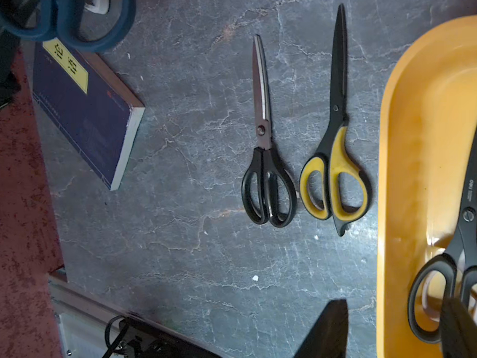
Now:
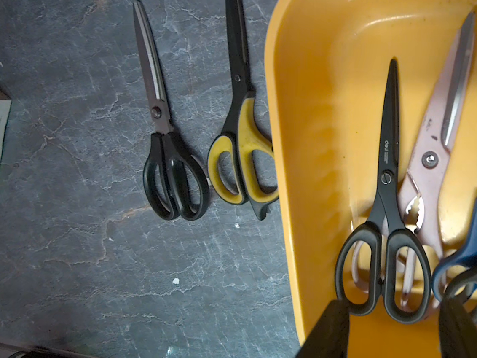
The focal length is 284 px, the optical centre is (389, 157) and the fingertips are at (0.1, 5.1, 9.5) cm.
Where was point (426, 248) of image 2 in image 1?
out of view
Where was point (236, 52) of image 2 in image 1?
[337, 85]
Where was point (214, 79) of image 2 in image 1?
[313, 106]
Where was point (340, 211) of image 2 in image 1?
[417, 238]
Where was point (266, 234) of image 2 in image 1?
[342, 248]
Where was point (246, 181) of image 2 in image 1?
[332, 199]
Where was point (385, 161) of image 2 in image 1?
[469, 199]
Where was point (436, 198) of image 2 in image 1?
out of view
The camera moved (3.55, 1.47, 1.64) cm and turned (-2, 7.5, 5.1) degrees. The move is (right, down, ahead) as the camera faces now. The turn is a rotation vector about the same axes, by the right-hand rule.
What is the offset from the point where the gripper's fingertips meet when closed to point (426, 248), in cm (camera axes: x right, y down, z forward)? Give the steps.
Same point in image 1: out of view, so can't triangulate
Depth ≈ 21.9 cm
Right of the camera ≈ 2.8 cm
Down from the camera ≈ 6.6 cm
Offset = (right, down, depth) − fingertips = (2.8, 6.6, 21.9) − (0.1, 5.1, 9.5) = (2.7, 1.5, 12.4) cm
Would the fingertips close on that exact spot? no
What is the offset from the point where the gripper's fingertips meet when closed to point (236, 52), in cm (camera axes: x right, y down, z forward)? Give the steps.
Same point in image 1: (337, 85)
Lens distortion: small
Without the rotation = (337, 85) rotated by (2, -7.5, -5.1) degrees = (290, 78)
Disparity in x = 290 − 236 = 54 px
Pixels from centre = 290 − 389 = -99 px
Depth = (focal length × move right − pixels from centre × move ahead) / disparity = (284 × 3.55 − (-99) × 1.64) / 54 = (1008.2 − (-162.36)) / 54 = 1170.56 / 54 = 21.7 cm
Right of the camera ≈ -11.7 cm
Down from the camera ≈ -7.5 cm
Offset = (right, down, depth) − fingertips = (-11.7, -7.5, 21.7) − (0.1, 5.1, 9.5) = (-11.8, -12.6, 12.2) cm
Would the fingertips close on that exact spot? no
